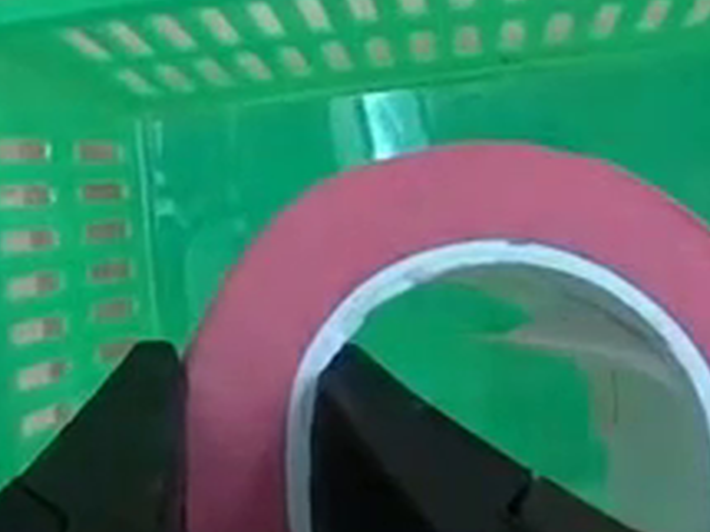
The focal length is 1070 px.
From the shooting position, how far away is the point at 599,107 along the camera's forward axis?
19.8 cm

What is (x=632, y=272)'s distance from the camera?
4.14 inches

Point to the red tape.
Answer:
(513,454)

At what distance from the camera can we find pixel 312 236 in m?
0.102

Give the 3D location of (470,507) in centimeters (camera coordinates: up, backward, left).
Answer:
(-1.6, -7.6, -0.7)

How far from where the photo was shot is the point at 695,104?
19.5cm

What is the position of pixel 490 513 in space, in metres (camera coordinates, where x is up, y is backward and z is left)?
(-0.016, -0.075, -0.009)

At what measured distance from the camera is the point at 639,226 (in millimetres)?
106

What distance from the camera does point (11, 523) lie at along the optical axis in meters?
0.067

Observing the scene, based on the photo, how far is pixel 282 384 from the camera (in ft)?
0.320

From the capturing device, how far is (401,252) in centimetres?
10.2
